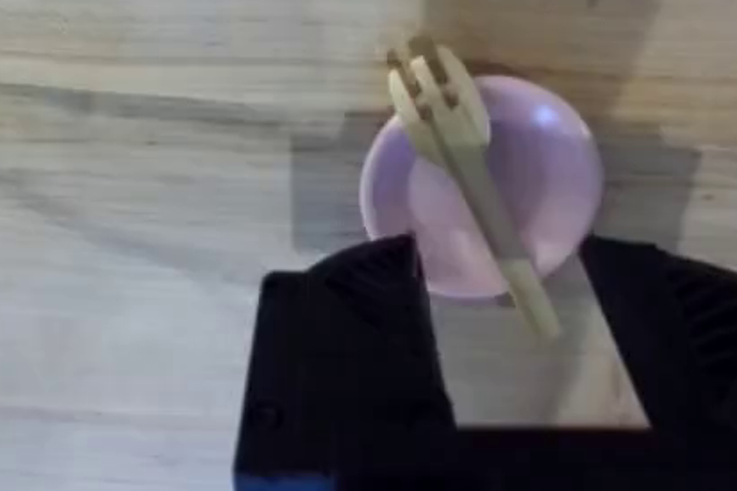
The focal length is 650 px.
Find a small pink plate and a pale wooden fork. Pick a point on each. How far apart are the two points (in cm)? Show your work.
Small pink plate: at (564, 172), depth ≈ 21.3 cm
Pale wooden fork: at (463, 154), depth ≈ 20.2 cm
Offset across the image ≈ 3.6 cm
Depth offset = 21.3 − 20.2 = 1.1 cm
Straight-line distance = √(offset across the image² + depth offset²) = √(3.6² + 1.1²) = 3.8 cm
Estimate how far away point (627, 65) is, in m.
0.207
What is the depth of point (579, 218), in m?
0.218
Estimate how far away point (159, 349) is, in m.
0.256
